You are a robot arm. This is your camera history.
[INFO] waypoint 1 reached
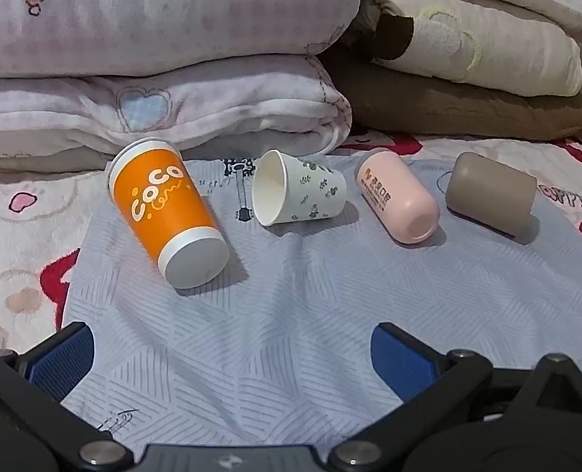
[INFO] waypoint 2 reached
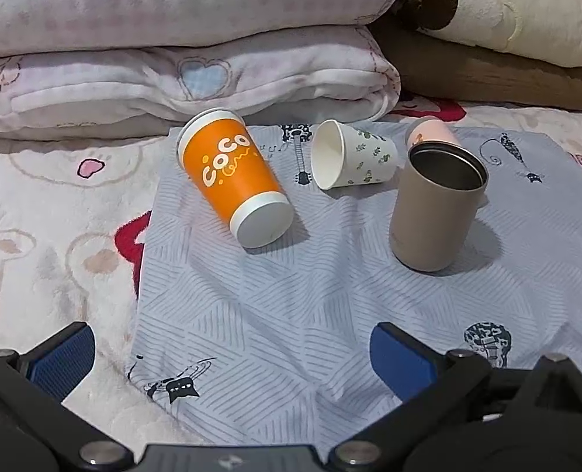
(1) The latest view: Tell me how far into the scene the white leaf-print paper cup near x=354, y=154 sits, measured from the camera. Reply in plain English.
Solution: Around 426 millimeters.
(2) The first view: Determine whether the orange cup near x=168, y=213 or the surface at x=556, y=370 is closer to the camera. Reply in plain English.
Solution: That would be the surface at x=556, y=370.
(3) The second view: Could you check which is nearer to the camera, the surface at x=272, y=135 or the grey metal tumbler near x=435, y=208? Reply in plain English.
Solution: Going with the grey metal tumbler near x=435, y=208.
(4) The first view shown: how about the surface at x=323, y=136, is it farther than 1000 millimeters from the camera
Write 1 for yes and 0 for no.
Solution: 0
